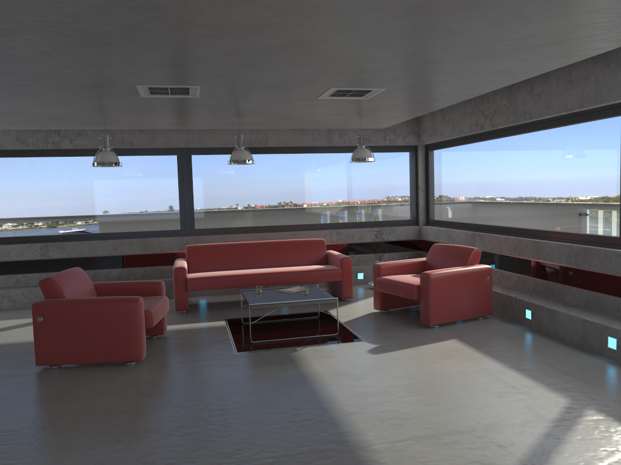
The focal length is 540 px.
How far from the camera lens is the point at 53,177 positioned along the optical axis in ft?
28.4

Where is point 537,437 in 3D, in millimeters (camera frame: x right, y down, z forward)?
(1487, 1344, 3521)

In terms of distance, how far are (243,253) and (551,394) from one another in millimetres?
5226

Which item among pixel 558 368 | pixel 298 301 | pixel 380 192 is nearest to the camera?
pixel 558 368

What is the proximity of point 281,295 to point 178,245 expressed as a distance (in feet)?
10.6

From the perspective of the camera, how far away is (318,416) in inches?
155

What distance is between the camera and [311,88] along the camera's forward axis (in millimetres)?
5162

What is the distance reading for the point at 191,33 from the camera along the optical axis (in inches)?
130

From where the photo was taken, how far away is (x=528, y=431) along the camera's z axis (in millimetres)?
3609

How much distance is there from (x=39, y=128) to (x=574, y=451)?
727 centimetres

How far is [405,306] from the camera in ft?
24.1

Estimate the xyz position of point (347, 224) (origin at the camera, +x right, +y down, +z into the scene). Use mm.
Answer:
(667, -138, 9781)

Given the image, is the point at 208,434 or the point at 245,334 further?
the point at 245,334

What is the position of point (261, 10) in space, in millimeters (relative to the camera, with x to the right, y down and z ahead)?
(-269, -1209, 2925)

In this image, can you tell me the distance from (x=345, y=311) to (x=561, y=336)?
2753mm

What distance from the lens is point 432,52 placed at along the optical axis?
155 inches

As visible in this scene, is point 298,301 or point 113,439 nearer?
point 113,439

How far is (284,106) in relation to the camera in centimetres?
615

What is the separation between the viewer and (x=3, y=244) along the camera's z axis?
8.51m

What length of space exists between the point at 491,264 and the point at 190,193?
496cm

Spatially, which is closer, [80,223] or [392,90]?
[392,90]

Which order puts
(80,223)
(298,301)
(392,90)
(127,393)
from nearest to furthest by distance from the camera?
(127,393)
(392,90)
(298,301)
(80,223)

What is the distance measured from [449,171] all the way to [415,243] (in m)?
1.54
